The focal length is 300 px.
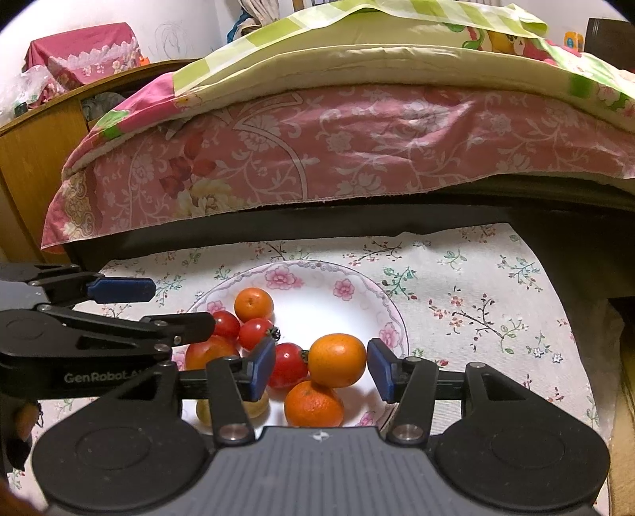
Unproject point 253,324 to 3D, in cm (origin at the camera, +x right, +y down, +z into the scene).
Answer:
(-5.0, 3.6, 21.2)

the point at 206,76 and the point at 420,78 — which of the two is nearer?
the point at 420,78

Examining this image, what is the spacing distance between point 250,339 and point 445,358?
5.57 inches

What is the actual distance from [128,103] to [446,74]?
38.8 centimetres

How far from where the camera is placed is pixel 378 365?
114 mm

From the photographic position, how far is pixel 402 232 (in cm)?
29.1

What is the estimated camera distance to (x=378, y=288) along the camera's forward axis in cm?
21.1

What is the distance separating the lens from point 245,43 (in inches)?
10.04

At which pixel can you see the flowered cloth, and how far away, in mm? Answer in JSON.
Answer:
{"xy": [496, 302], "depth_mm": 216}

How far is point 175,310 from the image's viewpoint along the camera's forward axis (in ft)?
0.93

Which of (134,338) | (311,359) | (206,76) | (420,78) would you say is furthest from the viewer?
(206,76)

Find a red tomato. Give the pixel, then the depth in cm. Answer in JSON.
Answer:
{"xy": [287, 364], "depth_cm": 18.2}

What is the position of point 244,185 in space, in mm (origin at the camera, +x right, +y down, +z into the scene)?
(-78, -92, 287)

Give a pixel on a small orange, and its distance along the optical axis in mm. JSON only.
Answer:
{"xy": [254, 304], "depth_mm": 226}

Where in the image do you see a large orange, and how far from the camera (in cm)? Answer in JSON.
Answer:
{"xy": [337, 359], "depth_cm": 13.7}

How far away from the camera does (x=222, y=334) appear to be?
0.21 m

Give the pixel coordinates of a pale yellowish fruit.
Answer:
(254,405)

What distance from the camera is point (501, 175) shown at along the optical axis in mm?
243

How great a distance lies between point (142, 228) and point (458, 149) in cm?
38.3

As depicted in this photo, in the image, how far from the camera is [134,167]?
300 mm

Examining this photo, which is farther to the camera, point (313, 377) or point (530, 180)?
point (530, 180)

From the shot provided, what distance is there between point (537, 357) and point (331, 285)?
0.18 metres

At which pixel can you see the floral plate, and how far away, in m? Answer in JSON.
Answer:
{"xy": [391, 314], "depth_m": 0.195}
